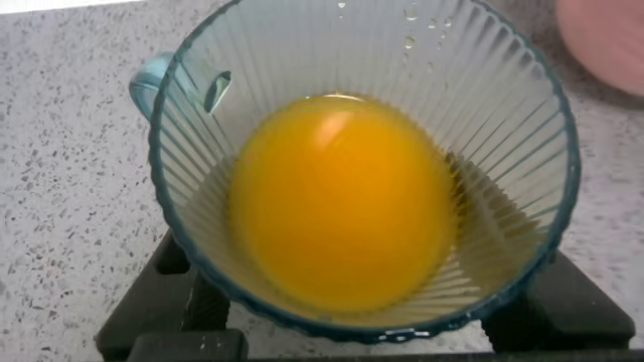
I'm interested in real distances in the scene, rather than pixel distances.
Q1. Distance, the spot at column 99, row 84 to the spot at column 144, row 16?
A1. 6.8 cm.

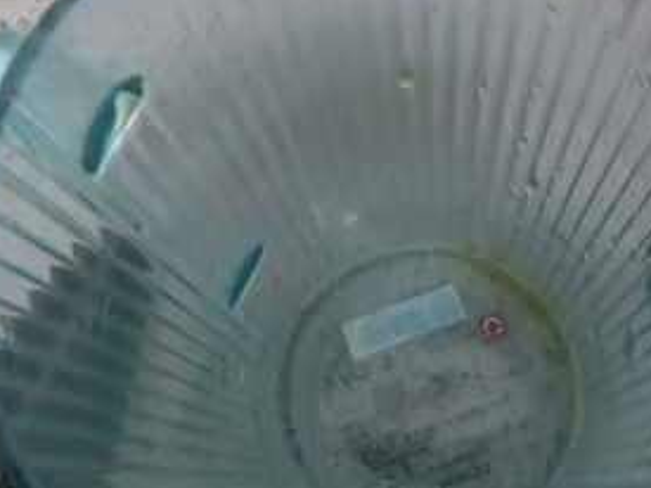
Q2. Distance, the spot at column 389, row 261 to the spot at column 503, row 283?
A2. 2.3 cm.

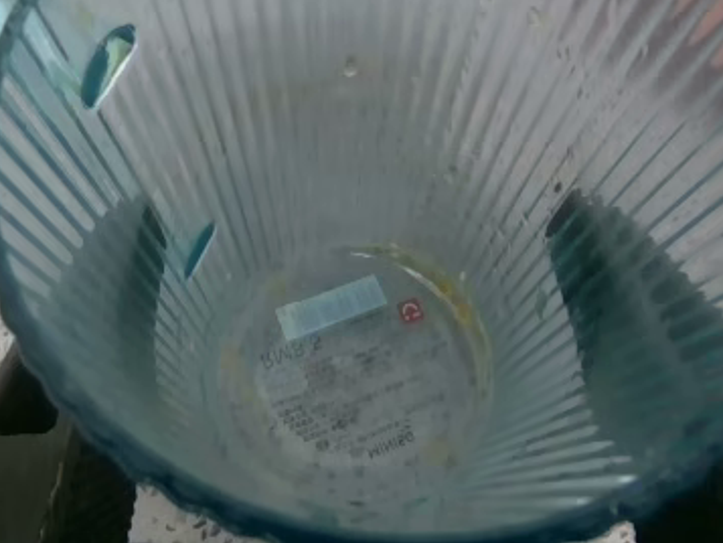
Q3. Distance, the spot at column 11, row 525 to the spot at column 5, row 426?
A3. 1.4 cm.

